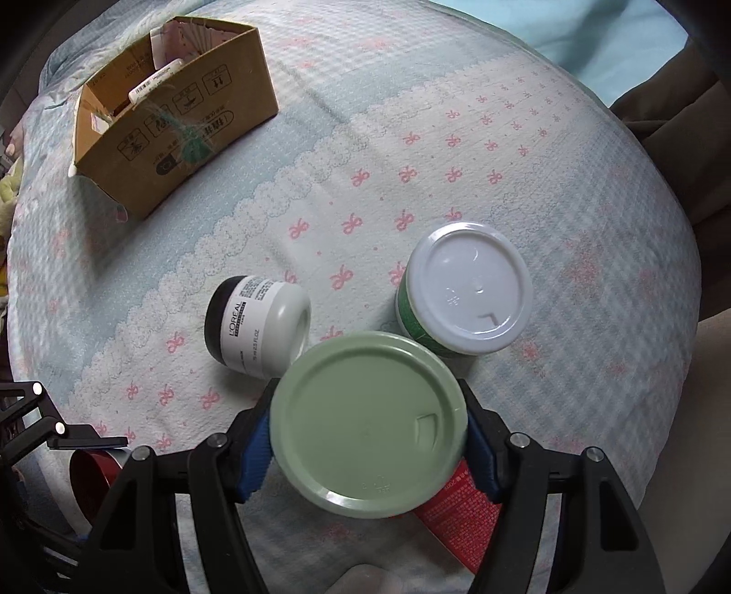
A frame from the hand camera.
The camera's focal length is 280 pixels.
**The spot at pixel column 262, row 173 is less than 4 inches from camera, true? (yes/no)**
No.

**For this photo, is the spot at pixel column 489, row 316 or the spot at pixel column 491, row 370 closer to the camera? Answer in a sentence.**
Looking at the spot at pixel column 489, row 316 and the spot at pixel column 491, row 370, the camera sits closer to the spot at pixel column 489, row 316.

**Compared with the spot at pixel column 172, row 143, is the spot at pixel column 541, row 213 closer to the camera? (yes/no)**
No.

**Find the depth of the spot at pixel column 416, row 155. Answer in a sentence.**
The camera sees the spot at pixel column 416, row 155 at a depth of 7.6 inches.

